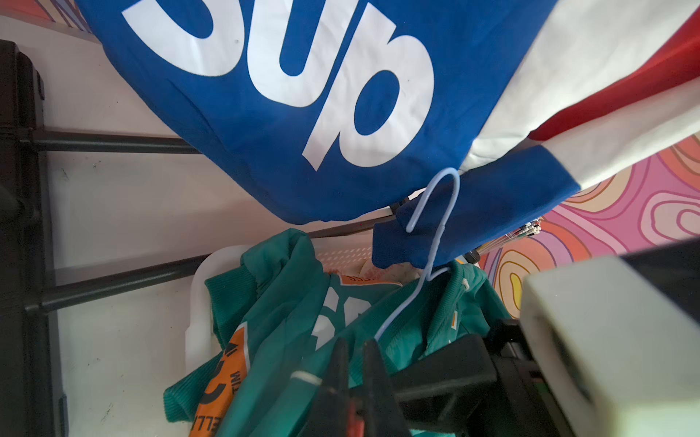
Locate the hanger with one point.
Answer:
(436, 244)

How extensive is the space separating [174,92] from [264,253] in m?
0.144

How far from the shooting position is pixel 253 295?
232mm

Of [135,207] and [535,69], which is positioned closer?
[535,69]

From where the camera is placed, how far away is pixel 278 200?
268 mm

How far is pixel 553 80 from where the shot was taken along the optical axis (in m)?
0.132

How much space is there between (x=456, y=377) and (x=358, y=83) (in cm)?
18.1

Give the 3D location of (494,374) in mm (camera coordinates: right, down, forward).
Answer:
(64, 66, 109)

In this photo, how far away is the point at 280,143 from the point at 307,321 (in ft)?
0.508

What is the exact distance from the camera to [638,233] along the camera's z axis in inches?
19.39

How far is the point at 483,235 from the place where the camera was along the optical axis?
19.4 centimetres

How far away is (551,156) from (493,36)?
8.3 centimetres

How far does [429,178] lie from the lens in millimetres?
196

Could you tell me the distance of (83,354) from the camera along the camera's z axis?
8.89 inches

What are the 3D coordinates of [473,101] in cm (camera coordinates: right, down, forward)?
(7.7, -6.7, 15.5)

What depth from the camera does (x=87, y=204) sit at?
0.886ft

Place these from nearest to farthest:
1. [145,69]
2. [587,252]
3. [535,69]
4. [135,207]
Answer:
[535,69], [145,69], [135,207], [587,252]

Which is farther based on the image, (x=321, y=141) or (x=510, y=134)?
(x=321, y=141)
